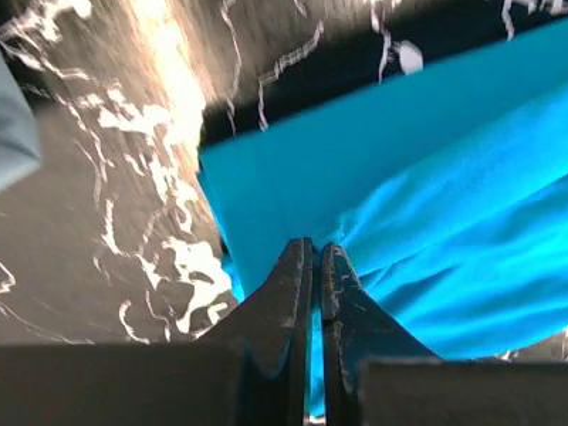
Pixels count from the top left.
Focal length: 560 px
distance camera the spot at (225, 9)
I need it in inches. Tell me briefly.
The range from the camera to the spot at (225, 9) is 7.7 inches.
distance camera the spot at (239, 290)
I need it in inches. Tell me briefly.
The range from the camera to the spot at (239, 290) is 10.3 inches.
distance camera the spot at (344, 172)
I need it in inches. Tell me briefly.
The range from the camera to the spot at (344, 172) is 8.4 inches.
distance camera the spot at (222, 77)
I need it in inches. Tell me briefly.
The range from the camera to the spot at (222, 77) is 8.3 inches.
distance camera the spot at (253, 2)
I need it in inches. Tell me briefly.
The range from the camera to the spot at (253, 2) is 7.7 inches.
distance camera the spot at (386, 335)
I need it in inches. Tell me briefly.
The range from the camera to the spot at (386, 335) is 3.3 inches.
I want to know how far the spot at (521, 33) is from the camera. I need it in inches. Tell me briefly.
The spot at (521, 33) is at a depth of 8.3 inches.
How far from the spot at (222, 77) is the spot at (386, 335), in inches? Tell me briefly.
The estimated distance from the spot at (222, 77) to the spot at (386, 335) is 5.9 inches.
